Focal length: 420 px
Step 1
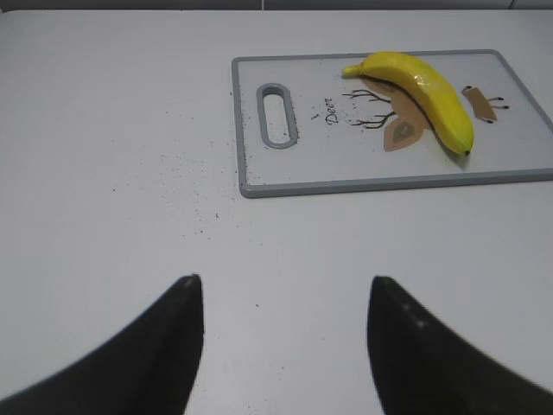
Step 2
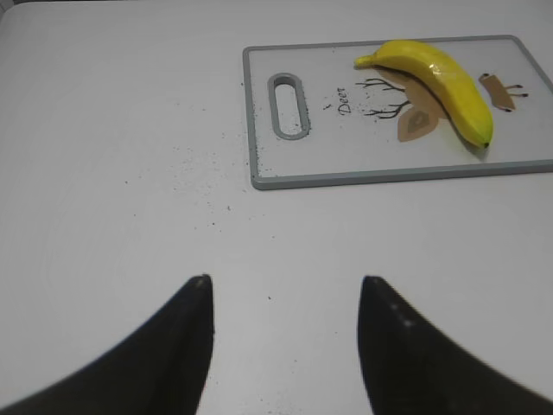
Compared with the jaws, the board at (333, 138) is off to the right.
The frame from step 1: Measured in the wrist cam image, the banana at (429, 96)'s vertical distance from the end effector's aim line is 11 millimetres up.
